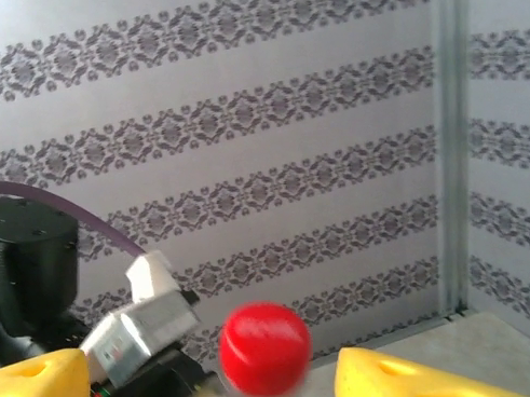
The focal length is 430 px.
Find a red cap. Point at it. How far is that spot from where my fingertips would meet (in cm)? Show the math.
Where the fingertips would meet: at (212, 369), depth ≈ 9.3 cm
Red cap: at (266, 344), depth ≈ 13.7 cm
Forward = object depth − fingertip depth = 13.7 − 9.3 = 4.4 cm
Right of the fingertips ≈ 1.8 cm
Down from the fingertips ≈ 0.8 cm
Distance = √(forward² + right² + down²) = √(4.4² + 1.8² + 0.8²) = 4.8 cm
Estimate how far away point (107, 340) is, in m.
0.210
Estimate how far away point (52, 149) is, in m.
0.625
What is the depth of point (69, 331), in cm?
28.3
